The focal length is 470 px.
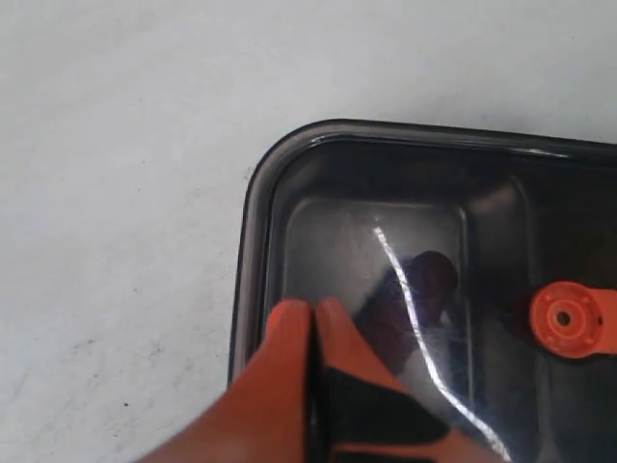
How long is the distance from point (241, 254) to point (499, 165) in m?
0.115

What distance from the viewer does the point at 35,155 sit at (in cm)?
24.1

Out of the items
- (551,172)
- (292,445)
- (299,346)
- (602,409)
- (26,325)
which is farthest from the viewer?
(26,325)

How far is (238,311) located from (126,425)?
0.096 m

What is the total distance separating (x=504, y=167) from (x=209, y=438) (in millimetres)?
178

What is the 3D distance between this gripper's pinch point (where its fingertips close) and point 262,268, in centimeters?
6.5

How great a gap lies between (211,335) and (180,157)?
9.2cm

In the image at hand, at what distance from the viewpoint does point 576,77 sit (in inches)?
11.12

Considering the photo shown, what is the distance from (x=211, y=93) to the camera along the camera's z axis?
0.259 m

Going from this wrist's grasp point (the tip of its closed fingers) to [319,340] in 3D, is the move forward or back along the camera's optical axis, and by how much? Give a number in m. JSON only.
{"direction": "back", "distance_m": 0.024}

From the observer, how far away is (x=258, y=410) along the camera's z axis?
0.071 m

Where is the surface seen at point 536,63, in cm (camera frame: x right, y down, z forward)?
(13.5, -8.6, 28.2)

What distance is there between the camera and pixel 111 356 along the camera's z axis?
0.227 metres

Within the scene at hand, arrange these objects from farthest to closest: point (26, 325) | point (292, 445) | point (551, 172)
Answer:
point (26, 325) → point (551, 172) → point (292, 445)

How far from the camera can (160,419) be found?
0.224 meters

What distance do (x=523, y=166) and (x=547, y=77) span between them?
10.9 cm

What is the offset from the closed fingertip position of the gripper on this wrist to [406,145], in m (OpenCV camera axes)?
(0.039, -0.059, 0.077)

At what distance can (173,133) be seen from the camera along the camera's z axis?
0.252 meters

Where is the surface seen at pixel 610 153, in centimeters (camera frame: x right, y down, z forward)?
(12.8, -2.4, 20.3)

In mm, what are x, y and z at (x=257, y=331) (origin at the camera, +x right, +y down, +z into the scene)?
(-18, 45, 175)

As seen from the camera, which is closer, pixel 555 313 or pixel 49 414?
pixel 555 313

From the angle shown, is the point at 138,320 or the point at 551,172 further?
the point at 138,320

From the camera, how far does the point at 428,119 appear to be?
0.269 m

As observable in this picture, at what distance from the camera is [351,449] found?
6.0 centimetres

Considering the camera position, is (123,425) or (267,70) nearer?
(123,425)

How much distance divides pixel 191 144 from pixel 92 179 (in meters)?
0.052

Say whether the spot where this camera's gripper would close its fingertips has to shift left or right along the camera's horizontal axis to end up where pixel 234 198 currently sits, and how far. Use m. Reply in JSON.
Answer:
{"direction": "left", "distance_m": 0.040}
